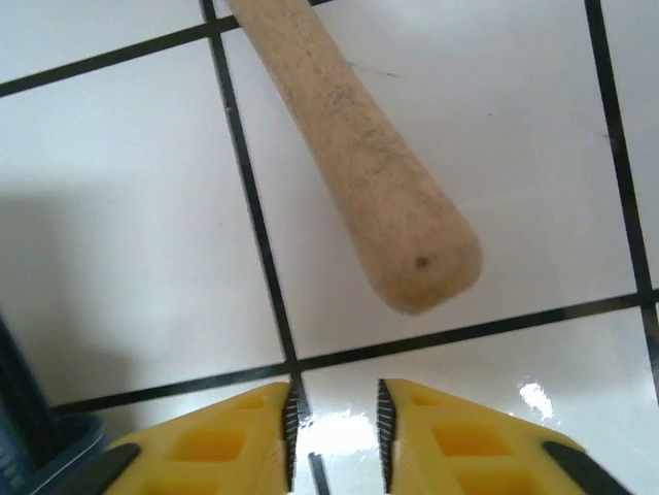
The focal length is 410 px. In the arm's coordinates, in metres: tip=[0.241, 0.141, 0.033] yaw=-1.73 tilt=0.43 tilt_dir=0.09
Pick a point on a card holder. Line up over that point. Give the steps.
Card holder: at (31, 438)
Spot straight below the gripper: (347, 366)
Error right in the picture: about -0.082 m
Error up in the picture: about -0.013 m
Picture right, in the arm's axes = (cos(yaw), sin(yaw)) = (cos(-1.73), sin(-1.73)) = (-0.159, -0.987)
Picture up, in the arm's axes = (-sin(yaw), cos(yaw)) = (0.987, -0.159)
Move = error right * picture right + error up * picture up = -0.082 * (-0.159, -0.987) + (-0.013) * (0.987, -0.159) = (0.000, 0.083) m
New position = tip + move = (0.241, 0.141) + (0.000, 0.083) = (0.241, 0.224) m
Length of the move = sqrt(0.000^2 + 0.083^2) = 0.083 m
Already lined up (within 0.02 m)? 0.083 >= 0.02, so no
